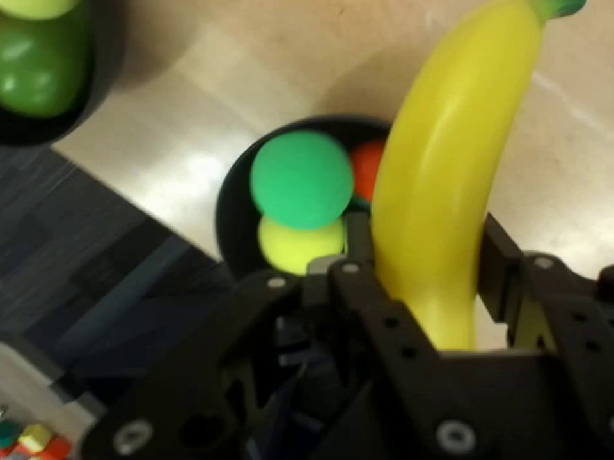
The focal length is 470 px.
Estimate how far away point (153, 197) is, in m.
0.378
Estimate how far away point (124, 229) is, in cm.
154.1
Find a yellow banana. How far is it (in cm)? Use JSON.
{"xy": [446, 173], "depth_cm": 13.8}
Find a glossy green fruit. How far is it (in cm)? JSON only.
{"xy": [33, 64], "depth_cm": 27.8}
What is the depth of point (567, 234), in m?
0.327
